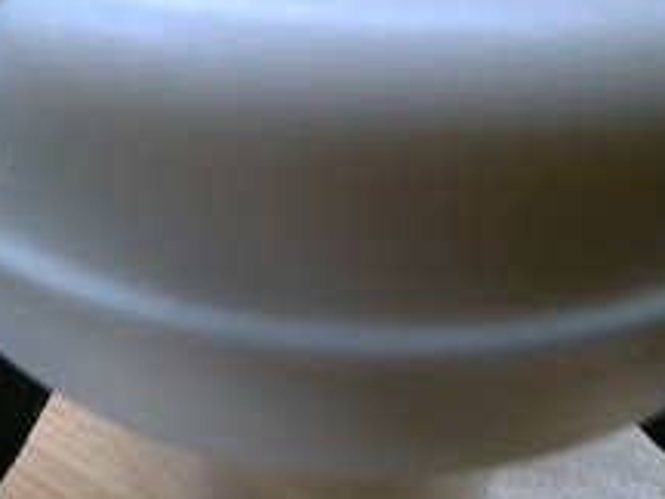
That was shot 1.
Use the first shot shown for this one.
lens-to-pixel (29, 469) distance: 127 millimeters.
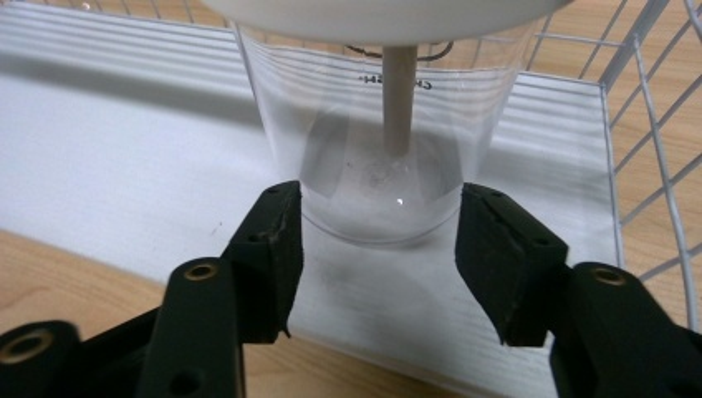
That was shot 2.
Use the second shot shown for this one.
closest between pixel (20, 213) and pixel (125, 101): Pixel (20, 213).
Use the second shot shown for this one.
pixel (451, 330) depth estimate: 113 millimeters.
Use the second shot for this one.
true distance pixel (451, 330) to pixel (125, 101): 189 millimeters.
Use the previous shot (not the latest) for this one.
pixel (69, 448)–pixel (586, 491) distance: 99 millimeters.
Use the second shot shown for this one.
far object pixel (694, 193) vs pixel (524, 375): Pixel (694, 193).
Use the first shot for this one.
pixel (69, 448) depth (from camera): 130 millimeters.
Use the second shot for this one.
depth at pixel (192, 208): 145 millimeters.
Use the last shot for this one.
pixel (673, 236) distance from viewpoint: 144 millimeters.
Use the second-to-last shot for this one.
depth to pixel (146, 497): 126 millimeters.
